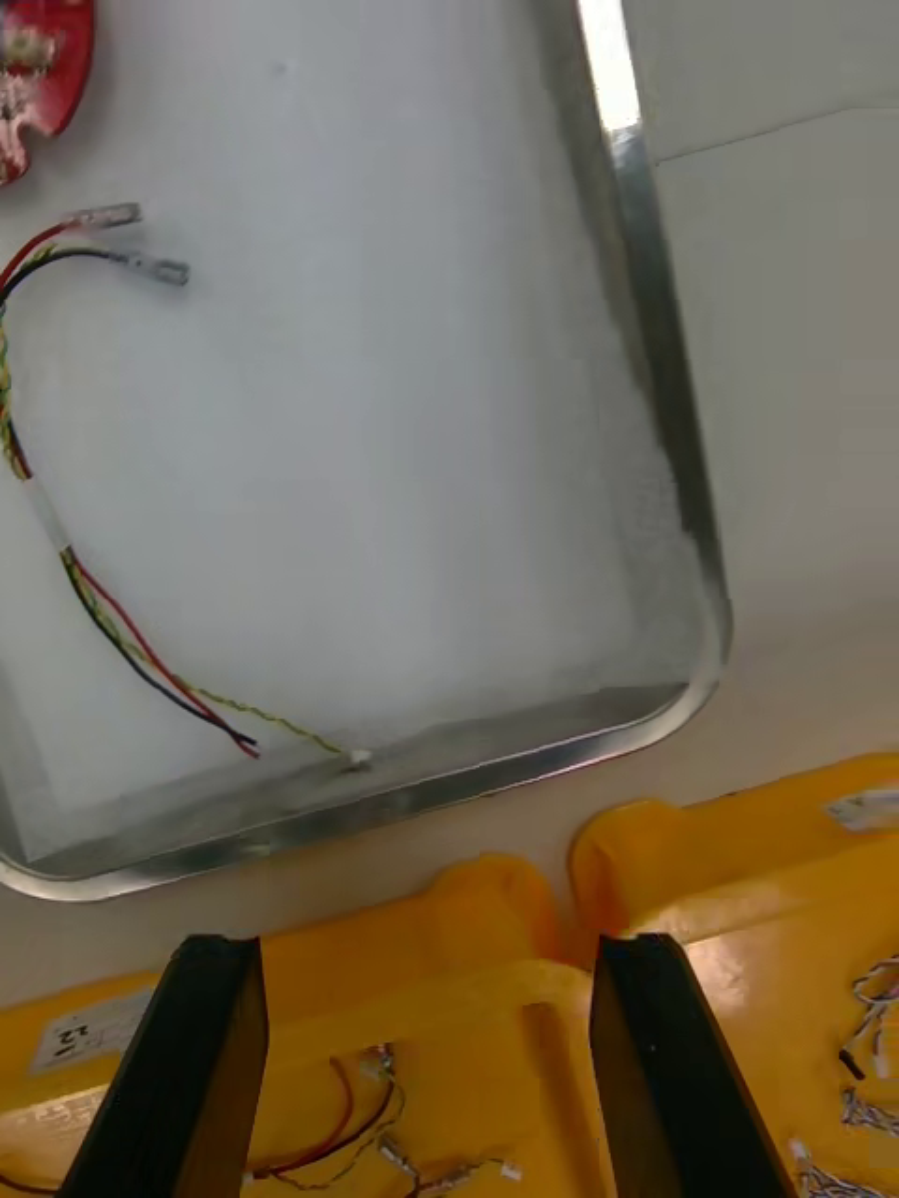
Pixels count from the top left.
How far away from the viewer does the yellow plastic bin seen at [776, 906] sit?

218 mm

